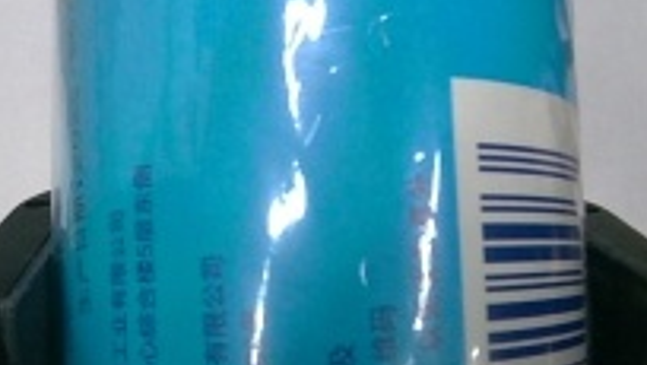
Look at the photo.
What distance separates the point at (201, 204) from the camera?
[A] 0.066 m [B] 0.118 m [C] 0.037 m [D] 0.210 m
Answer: A
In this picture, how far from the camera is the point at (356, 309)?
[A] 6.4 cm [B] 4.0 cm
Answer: A
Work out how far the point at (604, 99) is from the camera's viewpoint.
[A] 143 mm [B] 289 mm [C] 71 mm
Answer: B
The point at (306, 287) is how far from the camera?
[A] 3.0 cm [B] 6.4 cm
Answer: B
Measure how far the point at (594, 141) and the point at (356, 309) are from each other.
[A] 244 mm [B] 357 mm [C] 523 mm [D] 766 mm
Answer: A
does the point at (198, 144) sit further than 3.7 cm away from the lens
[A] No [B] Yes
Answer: B
